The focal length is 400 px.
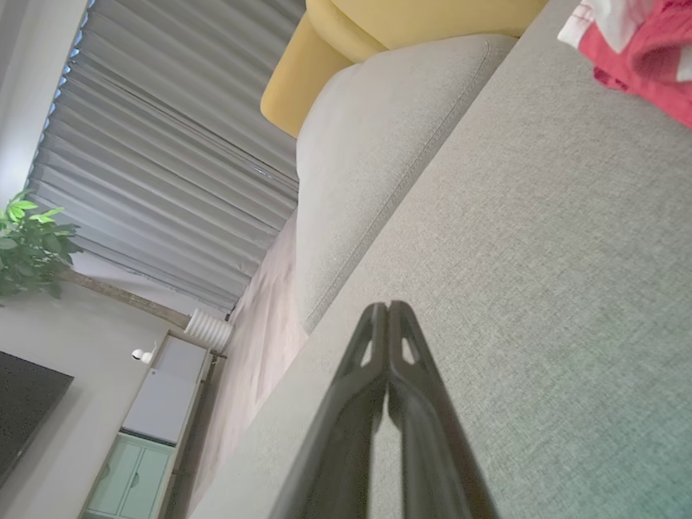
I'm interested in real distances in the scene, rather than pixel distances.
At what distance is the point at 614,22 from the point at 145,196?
4057 mm

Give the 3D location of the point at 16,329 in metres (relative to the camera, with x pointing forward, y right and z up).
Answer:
(2.749, -2.191, -0.467)

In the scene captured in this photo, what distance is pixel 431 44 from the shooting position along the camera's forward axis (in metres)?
0.739

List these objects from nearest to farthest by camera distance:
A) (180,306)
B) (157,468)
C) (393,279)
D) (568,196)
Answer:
1. (568,196)
2. (393,279)
3. (157,468)
4. (180,306)

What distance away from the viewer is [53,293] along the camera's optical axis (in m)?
3.165

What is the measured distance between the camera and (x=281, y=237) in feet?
11.800

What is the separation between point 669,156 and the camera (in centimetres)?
14.9

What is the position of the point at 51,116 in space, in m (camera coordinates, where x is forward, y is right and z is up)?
(3.400, -2.362, 1.147)

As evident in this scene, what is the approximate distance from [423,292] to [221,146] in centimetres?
362.7

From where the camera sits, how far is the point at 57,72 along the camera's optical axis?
3.219 metres

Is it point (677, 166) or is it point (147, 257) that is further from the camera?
point (147, 257)

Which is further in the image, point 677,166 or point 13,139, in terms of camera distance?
point 13,139

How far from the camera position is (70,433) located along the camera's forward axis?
2364mm

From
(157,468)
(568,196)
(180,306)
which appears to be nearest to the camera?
(568,196)

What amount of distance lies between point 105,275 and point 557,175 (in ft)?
13.584

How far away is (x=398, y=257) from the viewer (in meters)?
0.322

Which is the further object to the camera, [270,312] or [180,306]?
[180,306]

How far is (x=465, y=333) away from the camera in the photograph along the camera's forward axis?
0.664ft

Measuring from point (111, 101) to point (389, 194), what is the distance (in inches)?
141.66

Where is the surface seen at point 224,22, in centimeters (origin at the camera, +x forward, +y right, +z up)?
(319.0, -91.8, 180.9)

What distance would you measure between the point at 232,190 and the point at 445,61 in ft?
11.044

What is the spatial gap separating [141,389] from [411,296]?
106.57 inches

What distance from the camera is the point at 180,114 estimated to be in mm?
3441
